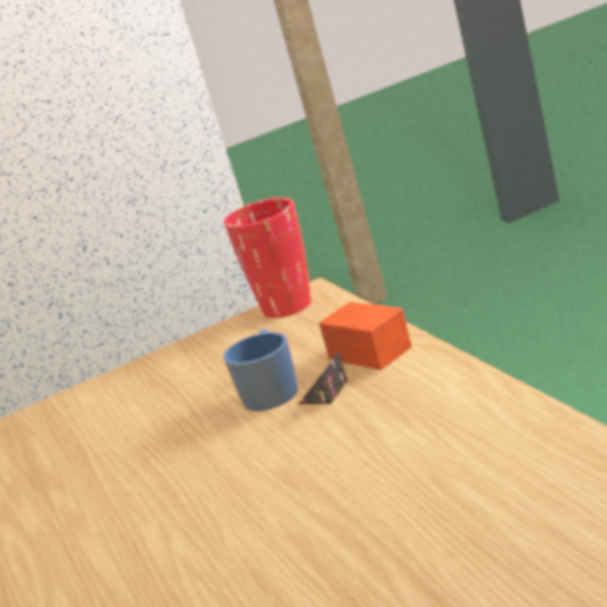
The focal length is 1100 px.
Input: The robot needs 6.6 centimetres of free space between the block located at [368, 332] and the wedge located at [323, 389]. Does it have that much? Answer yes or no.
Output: no
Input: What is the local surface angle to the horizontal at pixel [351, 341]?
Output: 90 degrees
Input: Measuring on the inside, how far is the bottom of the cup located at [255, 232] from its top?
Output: 12.9 centimetres
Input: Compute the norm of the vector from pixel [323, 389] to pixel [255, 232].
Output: 27.4 centimetres
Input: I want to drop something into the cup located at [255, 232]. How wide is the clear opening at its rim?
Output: 8.2 centimetres
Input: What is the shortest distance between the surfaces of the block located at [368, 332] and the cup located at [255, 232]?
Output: 13.6 centimetres
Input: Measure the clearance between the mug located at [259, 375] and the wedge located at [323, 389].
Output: 1.1 centimetres
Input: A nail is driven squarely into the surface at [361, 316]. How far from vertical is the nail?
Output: 0 degrees
